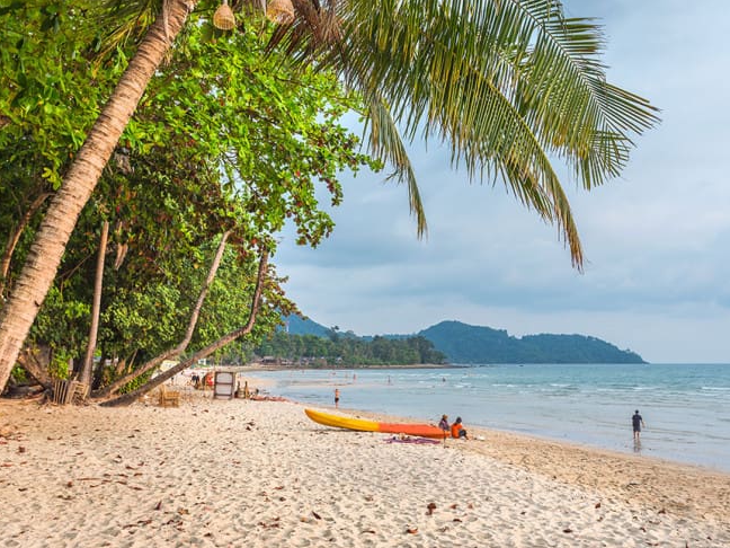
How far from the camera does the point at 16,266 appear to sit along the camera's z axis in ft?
44.5

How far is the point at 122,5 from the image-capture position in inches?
261

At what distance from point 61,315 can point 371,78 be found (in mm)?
11990

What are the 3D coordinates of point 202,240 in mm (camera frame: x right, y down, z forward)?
(-3139, -648, 12429)

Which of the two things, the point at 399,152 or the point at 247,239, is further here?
the point at 247,239

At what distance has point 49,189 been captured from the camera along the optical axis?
11.5 m

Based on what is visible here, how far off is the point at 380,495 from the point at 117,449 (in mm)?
4547

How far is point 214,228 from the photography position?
37.6 feet

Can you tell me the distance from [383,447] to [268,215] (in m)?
5.22

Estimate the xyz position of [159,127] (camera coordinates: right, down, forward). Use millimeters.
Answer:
(-2386, -1708, 7507)

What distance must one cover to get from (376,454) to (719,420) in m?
23.8

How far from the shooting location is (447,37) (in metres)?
5.36

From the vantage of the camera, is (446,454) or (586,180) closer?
(586,180)

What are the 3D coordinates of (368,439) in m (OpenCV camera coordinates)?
(0.11, 3.54, 13.42)

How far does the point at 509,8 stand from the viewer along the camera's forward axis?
16.4 ft

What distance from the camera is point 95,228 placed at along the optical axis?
13.2m

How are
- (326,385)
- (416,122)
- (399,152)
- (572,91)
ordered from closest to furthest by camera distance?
(572,91) < (416,122) < (399,152) < (326,385)

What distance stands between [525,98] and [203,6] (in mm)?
3460

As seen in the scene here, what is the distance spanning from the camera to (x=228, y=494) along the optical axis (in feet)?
23.1

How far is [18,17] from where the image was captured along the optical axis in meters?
4.48

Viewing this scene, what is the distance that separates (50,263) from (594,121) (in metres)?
4.15

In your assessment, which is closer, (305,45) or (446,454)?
(305,45)

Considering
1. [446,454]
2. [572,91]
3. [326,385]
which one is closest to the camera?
[572,91]
